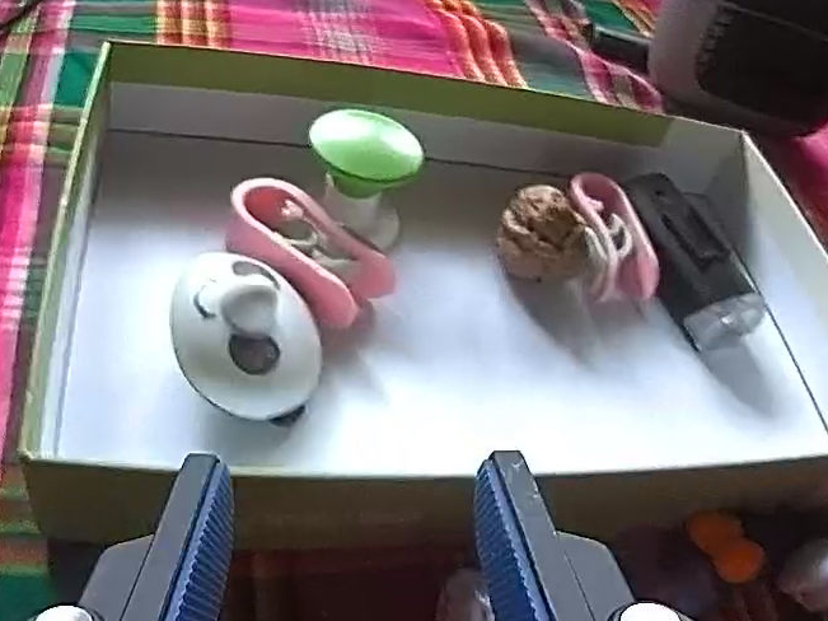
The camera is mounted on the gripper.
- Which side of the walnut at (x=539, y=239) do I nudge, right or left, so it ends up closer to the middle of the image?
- right
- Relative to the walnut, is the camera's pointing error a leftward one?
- yes
